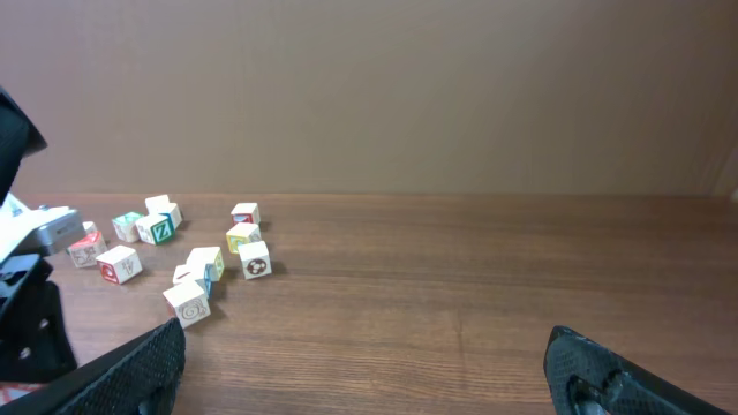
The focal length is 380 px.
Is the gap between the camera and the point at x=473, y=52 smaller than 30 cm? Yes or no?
no

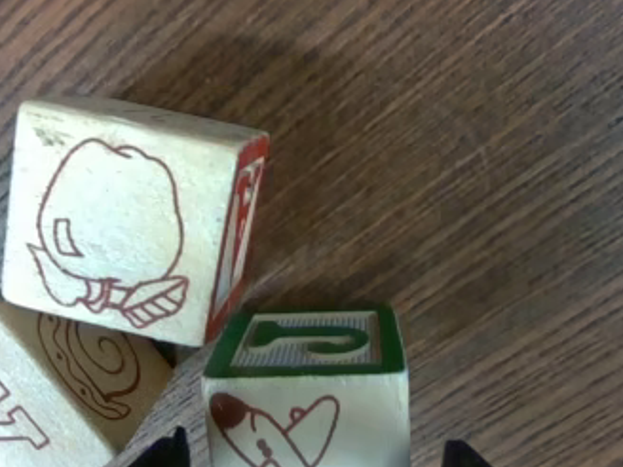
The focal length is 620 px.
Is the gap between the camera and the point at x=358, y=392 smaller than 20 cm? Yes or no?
yes

